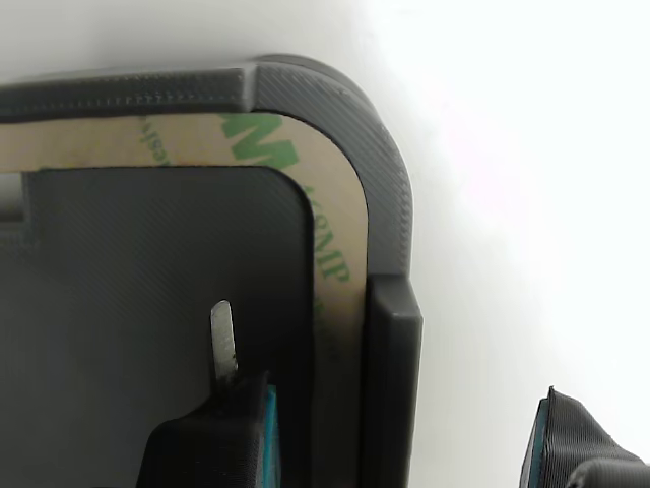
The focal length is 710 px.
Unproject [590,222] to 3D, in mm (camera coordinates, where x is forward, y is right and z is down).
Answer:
(201, 77, -12)

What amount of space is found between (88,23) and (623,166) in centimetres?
16.4

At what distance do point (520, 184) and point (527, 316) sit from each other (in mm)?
42

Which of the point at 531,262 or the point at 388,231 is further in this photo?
the point at 531,262

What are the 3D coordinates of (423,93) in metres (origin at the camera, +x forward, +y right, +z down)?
(0.188, 0.024, -0.046)

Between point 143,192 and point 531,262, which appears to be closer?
point 143,192

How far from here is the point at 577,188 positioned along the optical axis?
0.648ft

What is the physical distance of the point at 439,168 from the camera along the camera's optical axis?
0.639ft

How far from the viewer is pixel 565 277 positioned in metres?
0.207

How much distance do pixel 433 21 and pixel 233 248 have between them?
0.088 metres

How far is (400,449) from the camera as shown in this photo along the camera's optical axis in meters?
0.140

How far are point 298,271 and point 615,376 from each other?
133 millimetres

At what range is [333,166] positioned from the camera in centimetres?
13.4

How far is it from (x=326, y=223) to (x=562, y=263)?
0.097 m

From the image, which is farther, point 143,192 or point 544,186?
point 544,186

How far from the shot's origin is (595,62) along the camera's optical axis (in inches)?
7.28

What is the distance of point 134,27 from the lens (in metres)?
0.179

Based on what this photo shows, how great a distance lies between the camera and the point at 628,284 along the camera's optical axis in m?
0.208

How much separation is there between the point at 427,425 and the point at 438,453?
13mm

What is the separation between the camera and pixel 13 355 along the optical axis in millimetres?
155

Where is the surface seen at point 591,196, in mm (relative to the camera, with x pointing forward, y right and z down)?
(198, 77, -19)
